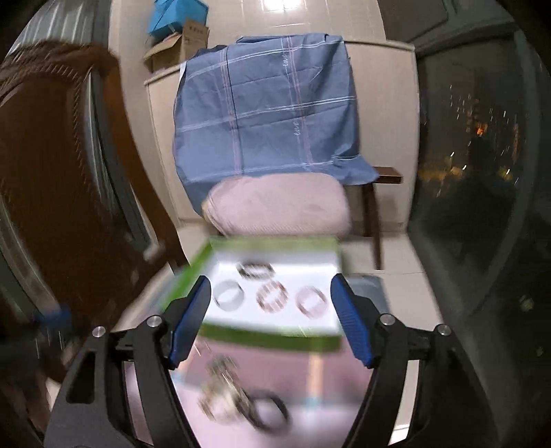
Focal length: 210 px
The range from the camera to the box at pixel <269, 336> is 25.0 centimetres.
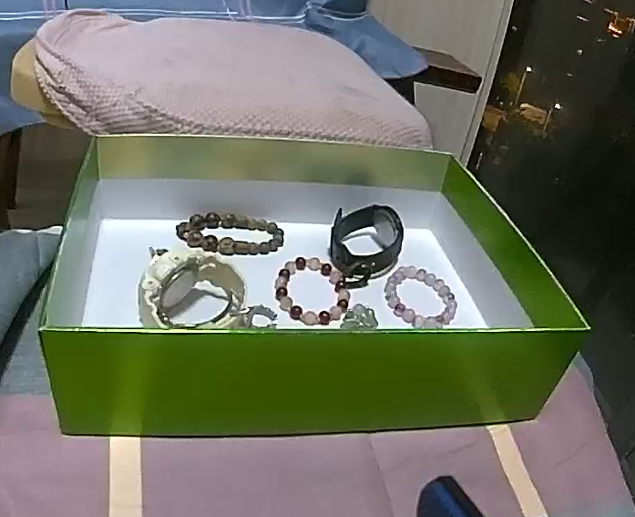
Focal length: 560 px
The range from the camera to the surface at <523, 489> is 27.7 centimetres.
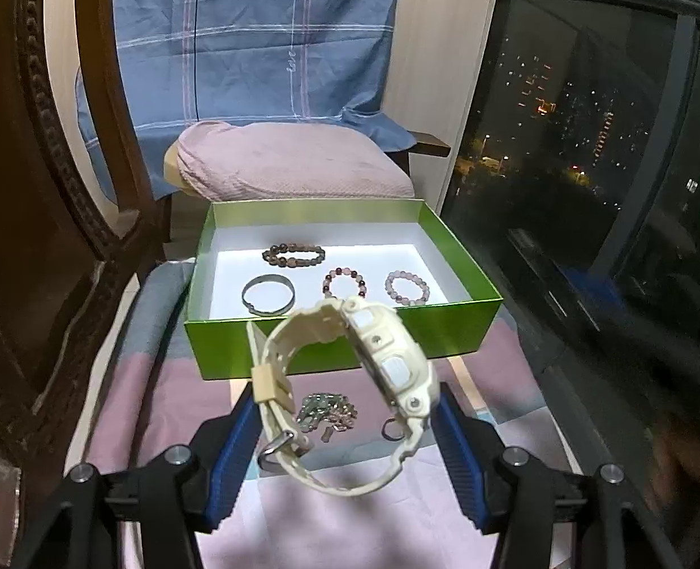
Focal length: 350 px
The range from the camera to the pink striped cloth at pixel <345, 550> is 18.4 centimetres.
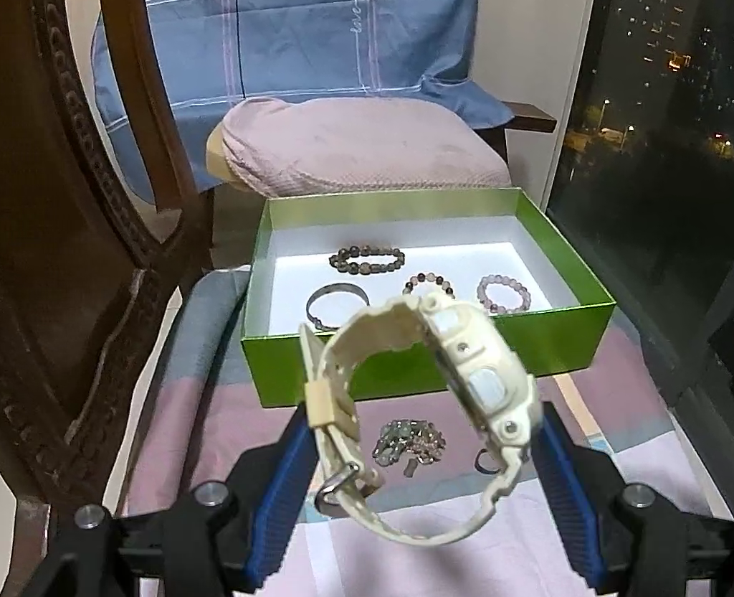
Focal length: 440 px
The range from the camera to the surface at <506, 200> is 46.0 centimetres.
